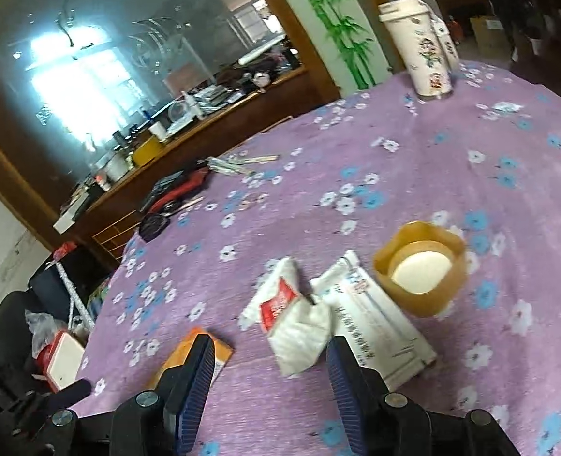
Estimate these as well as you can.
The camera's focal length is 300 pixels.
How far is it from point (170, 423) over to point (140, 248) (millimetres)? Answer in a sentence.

Measured point to point, point (170, 423) and point (140, 248) are 572 mm apart.

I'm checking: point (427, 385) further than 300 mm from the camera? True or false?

False

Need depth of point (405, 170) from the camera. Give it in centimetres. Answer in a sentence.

Point (405, 170) is at a depth of 33.8 cm.

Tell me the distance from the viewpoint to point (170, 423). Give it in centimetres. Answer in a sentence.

From the lens, point (170, 423) is about 6.2 cm away.

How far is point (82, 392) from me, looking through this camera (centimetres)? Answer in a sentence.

The distance from the camera to point (82, 392) is 20.7 cm.

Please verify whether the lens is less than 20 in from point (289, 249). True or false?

True

